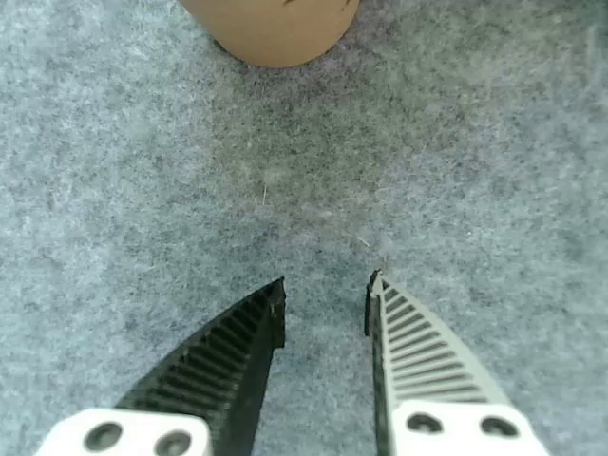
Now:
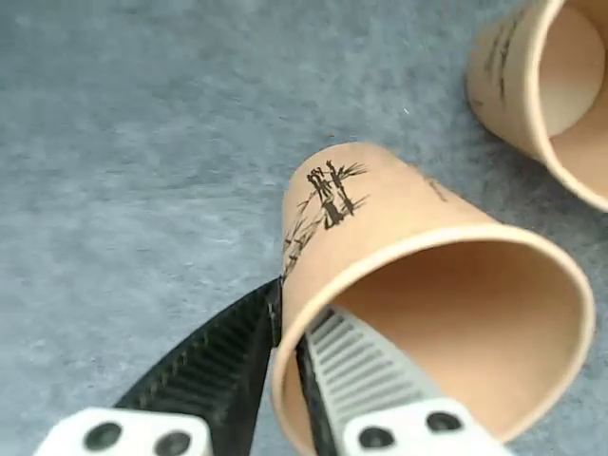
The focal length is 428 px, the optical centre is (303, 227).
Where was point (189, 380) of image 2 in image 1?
on the gripper
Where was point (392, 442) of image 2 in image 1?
on the gripper
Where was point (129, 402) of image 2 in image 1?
on the gripper
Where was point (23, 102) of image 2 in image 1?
out of view
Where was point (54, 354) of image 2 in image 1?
out of view
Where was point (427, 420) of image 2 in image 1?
on the gripper
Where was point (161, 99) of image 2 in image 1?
out of view
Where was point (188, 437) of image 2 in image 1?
on the gripper
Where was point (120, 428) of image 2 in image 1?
on the gripper
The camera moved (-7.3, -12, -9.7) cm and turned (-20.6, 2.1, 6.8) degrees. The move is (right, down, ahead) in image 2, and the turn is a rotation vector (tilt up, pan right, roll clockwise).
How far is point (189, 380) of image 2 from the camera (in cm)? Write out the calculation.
Same point in image 1: it moves with the camera, so can't triangulate
Estimated depth: about 9.2 cm
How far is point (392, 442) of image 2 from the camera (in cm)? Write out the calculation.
Same point in image 1: it moves with the camera, so can't triangulate
Estimated depth: about 7.2 cm
